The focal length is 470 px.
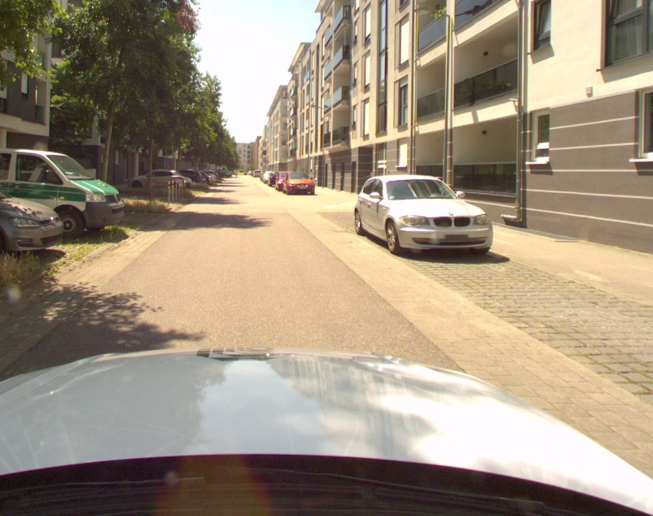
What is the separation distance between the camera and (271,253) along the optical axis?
339 inches

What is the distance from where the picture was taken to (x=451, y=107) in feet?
57.8

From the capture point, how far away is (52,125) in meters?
24.5

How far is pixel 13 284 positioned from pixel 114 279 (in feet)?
4.30

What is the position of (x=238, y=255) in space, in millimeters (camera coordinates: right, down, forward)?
(-1629, -29, 8561)

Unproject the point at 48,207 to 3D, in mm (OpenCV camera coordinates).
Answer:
(-5089, -822, 7850)

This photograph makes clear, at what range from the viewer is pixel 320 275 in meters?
7.05

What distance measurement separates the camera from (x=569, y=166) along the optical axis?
39.3ft

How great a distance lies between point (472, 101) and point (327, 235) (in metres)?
8.15

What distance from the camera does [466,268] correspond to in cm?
792

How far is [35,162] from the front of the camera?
10104 millimetres

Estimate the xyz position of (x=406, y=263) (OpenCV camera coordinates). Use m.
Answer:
(1.22, 0.04, 8.29)

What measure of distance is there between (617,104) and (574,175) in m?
1.84

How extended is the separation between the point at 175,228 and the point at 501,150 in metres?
12.1

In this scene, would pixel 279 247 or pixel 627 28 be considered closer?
pixel 279 247

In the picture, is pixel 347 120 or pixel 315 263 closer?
pixel 315 263

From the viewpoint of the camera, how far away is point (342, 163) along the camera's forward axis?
35995mm

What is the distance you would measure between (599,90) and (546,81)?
1818 mm

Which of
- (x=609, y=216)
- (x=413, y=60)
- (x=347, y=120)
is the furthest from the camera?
(x=347, y=120)

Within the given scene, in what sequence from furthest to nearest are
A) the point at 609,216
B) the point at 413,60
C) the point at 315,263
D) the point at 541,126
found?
the point at 413,60 > the point at 541,126 > the point at 609,216 > the point at 315,263

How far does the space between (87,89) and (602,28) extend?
15.4 m

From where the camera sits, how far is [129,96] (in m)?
18.1

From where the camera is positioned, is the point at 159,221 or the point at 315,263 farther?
the point at 159,221
